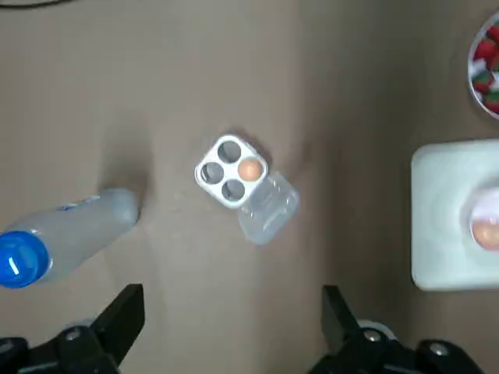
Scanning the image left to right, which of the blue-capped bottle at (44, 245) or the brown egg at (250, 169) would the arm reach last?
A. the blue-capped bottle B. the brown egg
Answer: B
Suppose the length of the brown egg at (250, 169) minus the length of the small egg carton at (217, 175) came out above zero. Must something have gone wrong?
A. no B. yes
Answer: B
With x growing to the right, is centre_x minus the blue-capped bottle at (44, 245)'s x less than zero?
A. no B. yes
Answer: A
